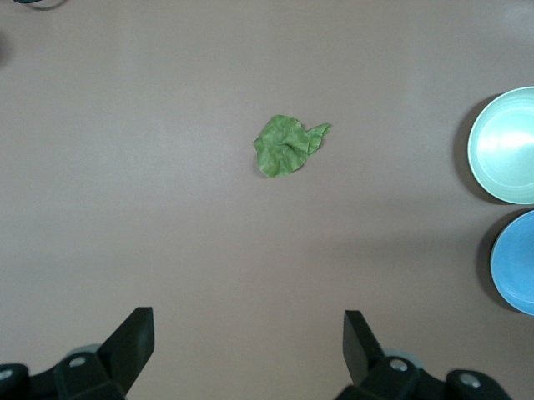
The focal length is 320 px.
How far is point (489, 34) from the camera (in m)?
0.55
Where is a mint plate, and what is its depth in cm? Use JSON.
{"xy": [509, 145], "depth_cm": 55.9}
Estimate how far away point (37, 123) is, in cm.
61.0
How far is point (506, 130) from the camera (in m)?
0.56
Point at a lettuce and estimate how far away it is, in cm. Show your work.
Location: (285, 145)
Edge pixels: (264, 174), (301, 123)
Size in the image = sqrt((301 - 264)^2 + (174 - 123)^2) = 63 px
Real size ≈ 11.1 cm
Distance from the camera = focal length * real size / size in the image = 320 * 11.1 / 63 = 56.4 cm
